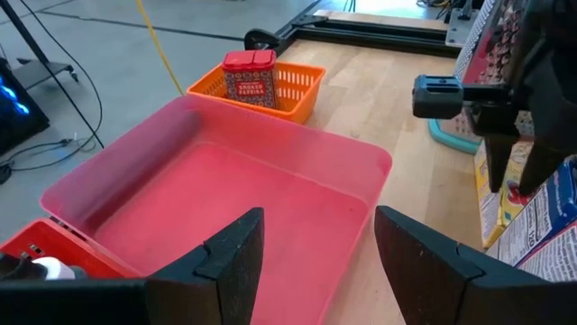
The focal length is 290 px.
I need to line up with the pink-lidded box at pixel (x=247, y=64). How far sideways? Roughly is fine. -> Measured sideways from the fingers, the position of the pink-lidded box is 64 mm left.
Say whether the arm needs to shift left or right to align with the pink tray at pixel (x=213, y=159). -> With the gripper as reference, the pink tray sits to the left.
How far ahead along the tool axis is the orange basket at pixel (x=297, y=82) from the TCP? Roughly is fine. -> The along-axis distance from the fingertips to the orange basket at pixel (x=297, y=82) works out to 327 mm.
